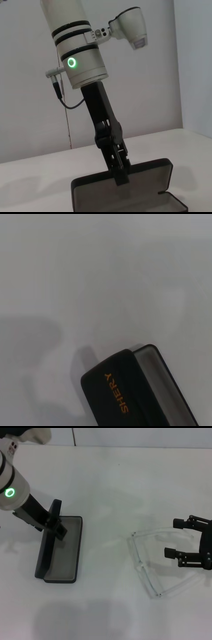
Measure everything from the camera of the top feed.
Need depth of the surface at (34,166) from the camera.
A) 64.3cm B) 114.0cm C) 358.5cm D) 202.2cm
A)

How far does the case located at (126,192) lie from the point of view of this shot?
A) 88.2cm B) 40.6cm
B)

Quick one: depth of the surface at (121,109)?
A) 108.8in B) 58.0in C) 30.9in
C)

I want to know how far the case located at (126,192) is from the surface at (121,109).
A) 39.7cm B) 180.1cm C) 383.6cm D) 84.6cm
A)

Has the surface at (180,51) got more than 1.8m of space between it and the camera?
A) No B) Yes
A)

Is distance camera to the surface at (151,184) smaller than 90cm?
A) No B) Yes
B)

